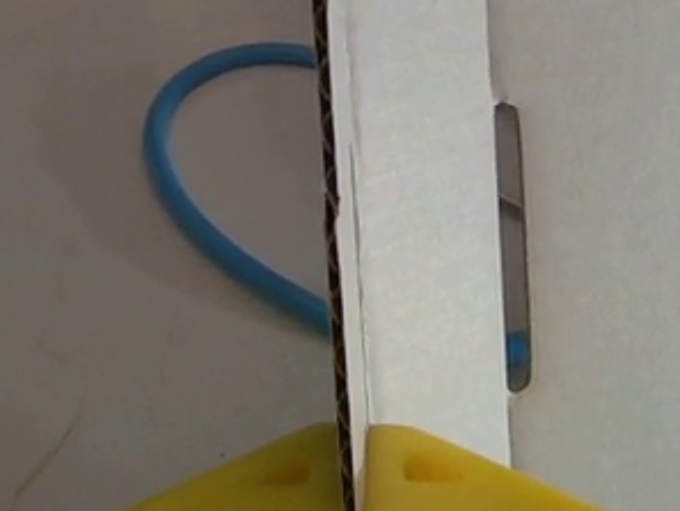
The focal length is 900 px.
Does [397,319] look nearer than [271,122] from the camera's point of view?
Yes

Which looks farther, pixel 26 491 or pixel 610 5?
pixel 26 491

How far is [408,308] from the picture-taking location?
0.357ft

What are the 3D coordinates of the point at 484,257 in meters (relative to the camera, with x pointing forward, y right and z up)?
(0.119, 0.019, 0.000)

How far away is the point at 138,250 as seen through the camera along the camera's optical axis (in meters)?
0.315

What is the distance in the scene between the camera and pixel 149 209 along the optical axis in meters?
0.328

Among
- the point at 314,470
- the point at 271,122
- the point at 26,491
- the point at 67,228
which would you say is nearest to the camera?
the point at 314,470

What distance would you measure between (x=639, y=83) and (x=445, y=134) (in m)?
0.035

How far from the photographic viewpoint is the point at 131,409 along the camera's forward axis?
0.276 meters

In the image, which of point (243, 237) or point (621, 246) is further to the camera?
point (243, 237)

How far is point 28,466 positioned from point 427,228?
190 millimetres

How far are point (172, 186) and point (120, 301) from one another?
51 mm

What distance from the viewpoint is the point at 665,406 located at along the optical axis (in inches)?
5.46

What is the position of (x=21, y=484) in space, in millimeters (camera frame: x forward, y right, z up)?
(258, -88, -62)

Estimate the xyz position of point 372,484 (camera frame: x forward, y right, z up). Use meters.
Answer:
(0.080, 0.003, -0.019)

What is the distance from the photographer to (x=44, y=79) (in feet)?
1.208

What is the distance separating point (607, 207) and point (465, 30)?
35mm

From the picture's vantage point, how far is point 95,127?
353 mm

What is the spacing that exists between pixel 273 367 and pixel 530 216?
177mm

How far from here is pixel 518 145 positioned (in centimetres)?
12.3

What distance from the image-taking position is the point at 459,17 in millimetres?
111

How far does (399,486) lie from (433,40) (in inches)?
2.14

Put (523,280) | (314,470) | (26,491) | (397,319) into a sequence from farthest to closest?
1. (26,491)
2. (523,280)
3. (397,319)
4. (314,470)
